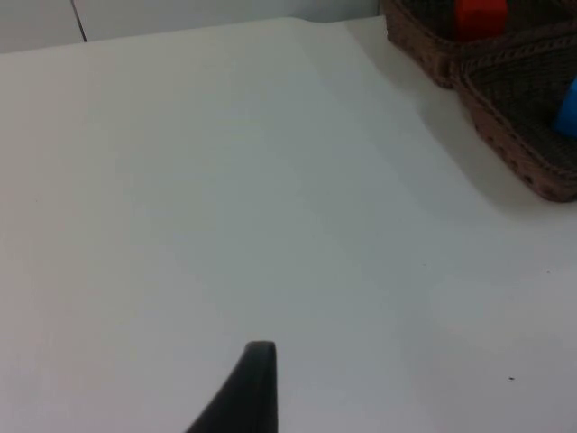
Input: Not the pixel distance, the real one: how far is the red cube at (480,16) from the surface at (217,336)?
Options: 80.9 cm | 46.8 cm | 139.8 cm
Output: 46.8 cm
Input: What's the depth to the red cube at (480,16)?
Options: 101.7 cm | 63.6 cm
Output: 63.6 cm
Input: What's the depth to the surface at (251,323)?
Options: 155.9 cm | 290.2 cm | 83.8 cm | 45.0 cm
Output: 45.0 cm
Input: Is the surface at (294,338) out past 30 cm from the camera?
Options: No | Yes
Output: Yes
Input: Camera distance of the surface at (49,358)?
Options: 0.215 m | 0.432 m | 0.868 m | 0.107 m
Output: 0.432 m
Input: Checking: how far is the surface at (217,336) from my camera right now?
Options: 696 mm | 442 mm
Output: 442 mm
